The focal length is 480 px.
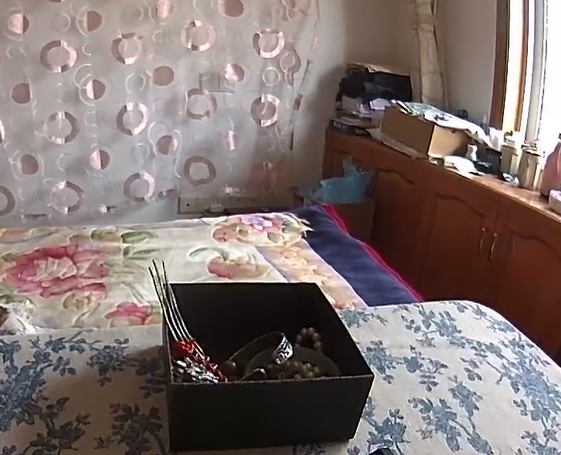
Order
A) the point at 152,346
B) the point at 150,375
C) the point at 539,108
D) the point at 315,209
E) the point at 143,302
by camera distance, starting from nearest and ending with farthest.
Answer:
1. the point at 150,375
2. the point at 152,346
3. the point at 143,302
4. the point at 315,209
5. the point at 539,108

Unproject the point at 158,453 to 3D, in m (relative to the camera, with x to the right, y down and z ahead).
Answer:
(-0.073, 0.139, 0.262)

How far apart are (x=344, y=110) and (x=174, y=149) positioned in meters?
0.863

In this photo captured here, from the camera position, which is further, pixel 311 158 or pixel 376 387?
pixel 311 158

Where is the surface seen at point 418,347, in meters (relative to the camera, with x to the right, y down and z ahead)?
(0.133, 0.106, 0.424)

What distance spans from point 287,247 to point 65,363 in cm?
107.9

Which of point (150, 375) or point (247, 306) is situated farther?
point (247, 306)

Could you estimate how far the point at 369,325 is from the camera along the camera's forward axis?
17.71 inches

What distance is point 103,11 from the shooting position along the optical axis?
5.857ft

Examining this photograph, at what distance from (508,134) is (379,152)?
58.5cm

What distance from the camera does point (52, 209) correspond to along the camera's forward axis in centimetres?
194.6

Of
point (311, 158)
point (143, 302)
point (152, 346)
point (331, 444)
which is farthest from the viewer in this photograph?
point (311, 158)

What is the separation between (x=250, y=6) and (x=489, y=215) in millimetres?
1349

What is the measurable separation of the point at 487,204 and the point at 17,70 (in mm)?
1864

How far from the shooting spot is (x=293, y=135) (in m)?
2.312

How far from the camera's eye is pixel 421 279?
5.996ft

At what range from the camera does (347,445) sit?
11.57 inches

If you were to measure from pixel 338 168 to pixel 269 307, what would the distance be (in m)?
2.007

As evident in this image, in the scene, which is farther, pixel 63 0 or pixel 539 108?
pixel 539 108

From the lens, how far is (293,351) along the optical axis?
0.348 m

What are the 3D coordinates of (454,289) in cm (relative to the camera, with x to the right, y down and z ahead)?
(65.1, 19.8, 167.0)

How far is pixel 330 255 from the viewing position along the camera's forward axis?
53.71 inches

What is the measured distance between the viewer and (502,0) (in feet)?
5.731
